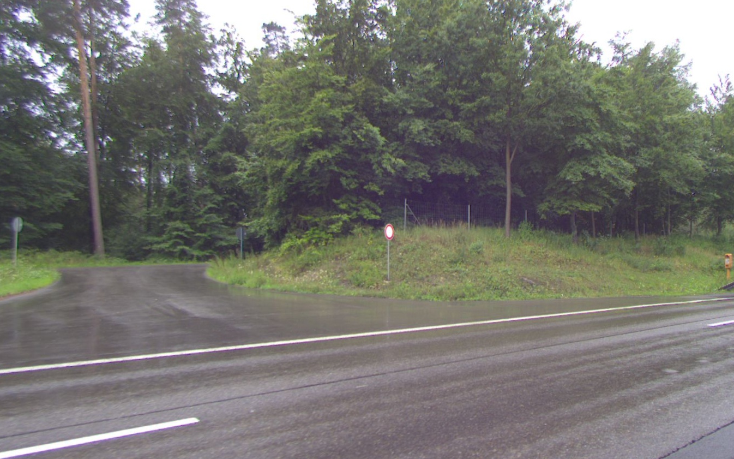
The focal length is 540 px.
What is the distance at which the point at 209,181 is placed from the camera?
5350 cm

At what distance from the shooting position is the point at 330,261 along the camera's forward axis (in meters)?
23.7

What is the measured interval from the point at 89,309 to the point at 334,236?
13.9 meters

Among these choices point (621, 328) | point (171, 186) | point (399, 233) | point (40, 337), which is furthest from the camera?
point (171, 186)

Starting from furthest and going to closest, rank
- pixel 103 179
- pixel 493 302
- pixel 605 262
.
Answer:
pixel 103 179 > pixel 605 262 > pixel 493 302

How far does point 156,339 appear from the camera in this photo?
9.99m

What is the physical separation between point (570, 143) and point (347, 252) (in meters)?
13.3

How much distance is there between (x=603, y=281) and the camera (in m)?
23.6

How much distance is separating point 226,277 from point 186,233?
23948mm

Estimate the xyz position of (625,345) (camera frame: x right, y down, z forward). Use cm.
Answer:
(453, 195, 909)

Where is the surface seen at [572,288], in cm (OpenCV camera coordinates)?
(856, 237, 2189)

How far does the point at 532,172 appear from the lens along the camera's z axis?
3639cm

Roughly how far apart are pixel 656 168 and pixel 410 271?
20.2m

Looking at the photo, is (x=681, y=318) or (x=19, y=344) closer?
(x=19, y=344)

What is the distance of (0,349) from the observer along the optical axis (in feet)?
29.6

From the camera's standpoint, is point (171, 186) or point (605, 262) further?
point (171, 186)

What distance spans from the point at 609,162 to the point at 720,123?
2125 centimetres

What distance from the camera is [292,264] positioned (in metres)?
24.7

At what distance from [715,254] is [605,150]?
44.9ft

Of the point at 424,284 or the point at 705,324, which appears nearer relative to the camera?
the point at 705,324

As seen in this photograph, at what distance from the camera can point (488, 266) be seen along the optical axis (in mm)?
21969

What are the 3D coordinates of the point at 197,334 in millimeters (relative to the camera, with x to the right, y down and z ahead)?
(-3225, 1936, 10570)

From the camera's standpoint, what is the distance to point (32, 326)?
37.6 feet
